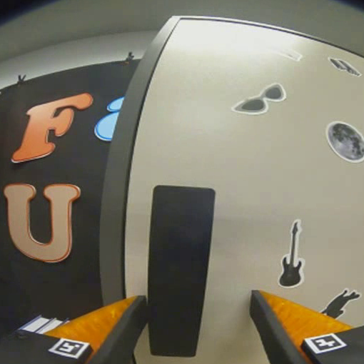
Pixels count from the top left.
How much distance separates the camera from the cabinet door located at column 305, row 195?
Answer: around 6.5 inches
Where along the depth axis is point column 202, row 153, counting from the camera?
Answer: around 6.8 inches
depth from camera for point column 73, row 355
Answer: around 2.3 inches
